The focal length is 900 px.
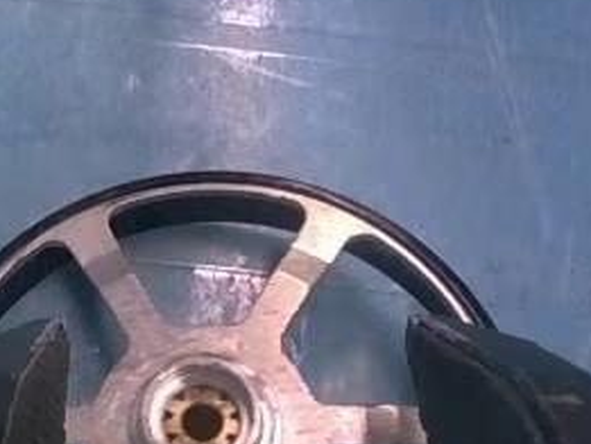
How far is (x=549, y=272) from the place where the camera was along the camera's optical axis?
160 millimetres

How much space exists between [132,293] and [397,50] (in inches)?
2.68

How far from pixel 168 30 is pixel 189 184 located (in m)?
0.032

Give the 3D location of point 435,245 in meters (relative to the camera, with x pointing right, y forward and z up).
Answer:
(0.023, 0.154, -0.004)

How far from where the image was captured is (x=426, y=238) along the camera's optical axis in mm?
154

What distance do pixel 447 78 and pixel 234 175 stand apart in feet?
0.149

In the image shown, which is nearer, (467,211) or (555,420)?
(555,420)

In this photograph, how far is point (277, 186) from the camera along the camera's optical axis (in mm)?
149

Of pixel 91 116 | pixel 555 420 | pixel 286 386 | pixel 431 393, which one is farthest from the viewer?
pixel 91 116

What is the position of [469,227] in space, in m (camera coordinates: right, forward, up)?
(0.029, 0.158, -0.001)

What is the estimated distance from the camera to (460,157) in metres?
0.163

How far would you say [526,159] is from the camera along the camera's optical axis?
0.166 meters

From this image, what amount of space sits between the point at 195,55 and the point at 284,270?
44 mm

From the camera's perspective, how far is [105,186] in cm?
14.8

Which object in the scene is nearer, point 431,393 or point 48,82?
point 431,393

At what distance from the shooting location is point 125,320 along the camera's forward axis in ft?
0.432

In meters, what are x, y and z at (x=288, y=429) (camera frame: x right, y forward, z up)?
(-0.001, 0.120, -0.028)

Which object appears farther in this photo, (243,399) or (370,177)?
(370,177)

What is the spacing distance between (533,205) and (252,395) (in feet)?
0.220

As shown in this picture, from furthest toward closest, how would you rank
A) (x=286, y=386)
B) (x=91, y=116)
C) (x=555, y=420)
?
1. (x=91, y=116)
2. (x=286, y=386)
3. (x=555, y=420)

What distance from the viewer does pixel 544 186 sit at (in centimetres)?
16.5

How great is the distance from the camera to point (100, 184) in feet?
0.487

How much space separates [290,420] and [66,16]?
0.085 m
